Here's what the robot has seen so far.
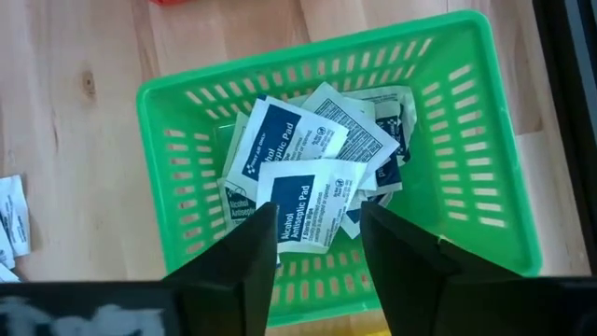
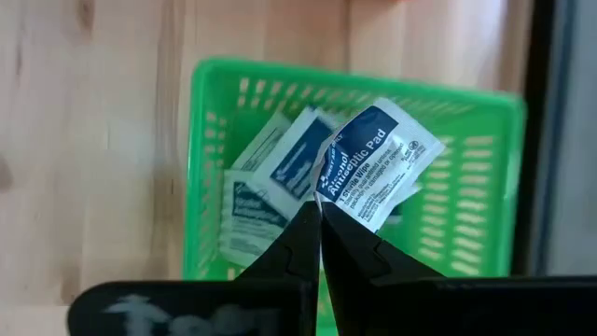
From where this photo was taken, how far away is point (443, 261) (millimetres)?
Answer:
179 mm
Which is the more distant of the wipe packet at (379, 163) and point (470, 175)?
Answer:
point (470, 175)
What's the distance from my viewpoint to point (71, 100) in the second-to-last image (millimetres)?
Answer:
194 mm
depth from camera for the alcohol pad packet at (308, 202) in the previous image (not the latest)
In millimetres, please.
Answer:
139 mm
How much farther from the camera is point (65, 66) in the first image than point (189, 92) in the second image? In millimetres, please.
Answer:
27 mm
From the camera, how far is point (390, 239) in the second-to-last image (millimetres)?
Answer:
81 mm
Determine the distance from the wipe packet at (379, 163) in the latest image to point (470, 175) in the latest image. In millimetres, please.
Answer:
63 mm
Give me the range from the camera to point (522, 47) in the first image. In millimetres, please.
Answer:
176 mm
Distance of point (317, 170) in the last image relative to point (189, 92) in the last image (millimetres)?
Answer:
85 mm
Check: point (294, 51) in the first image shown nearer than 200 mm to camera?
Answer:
yes
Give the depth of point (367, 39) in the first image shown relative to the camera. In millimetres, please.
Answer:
126 mm
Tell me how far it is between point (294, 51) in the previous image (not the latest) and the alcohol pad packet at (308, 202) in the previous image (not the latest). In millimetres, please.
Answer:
66 mm
